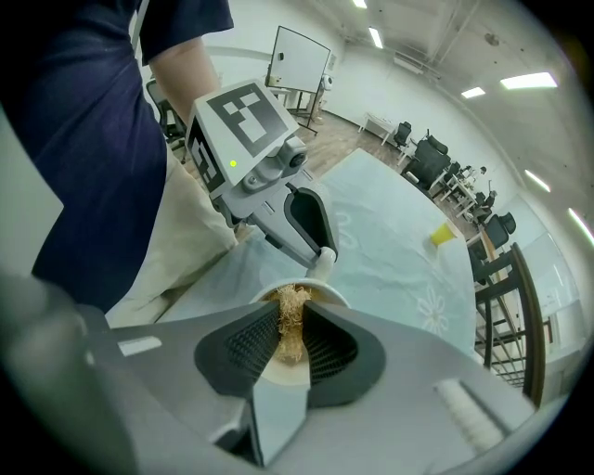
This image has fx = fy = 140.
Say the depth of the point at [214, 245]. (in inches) 8.3
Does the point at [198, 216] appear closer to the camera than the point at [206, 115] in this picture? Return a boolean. false
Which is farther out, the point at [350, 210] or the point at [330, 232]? point at [350, 210]
